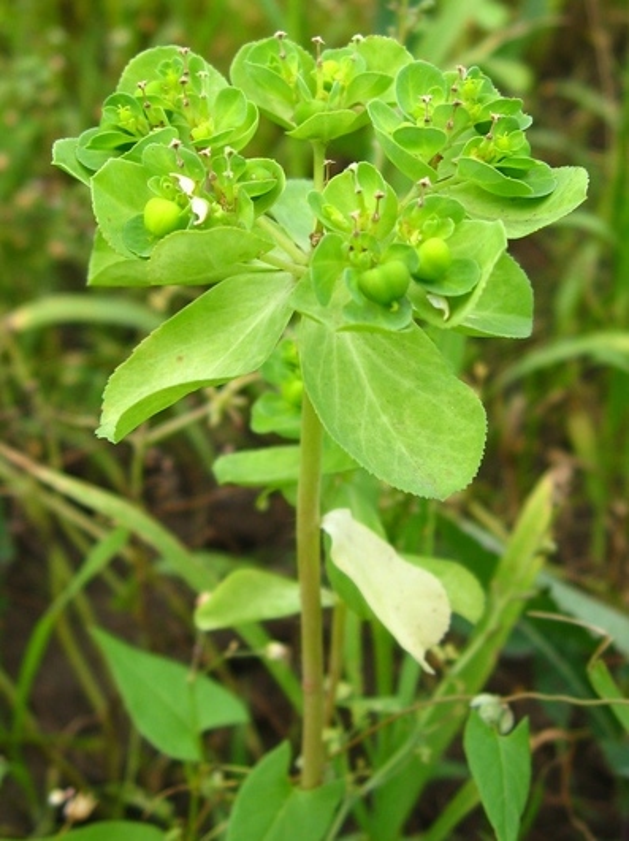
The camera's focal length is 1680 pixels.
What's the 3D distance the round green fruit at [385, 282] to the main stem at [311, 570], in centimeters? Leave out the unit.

3.6

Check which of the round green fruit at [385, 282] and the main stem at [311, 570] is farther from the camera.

main stem

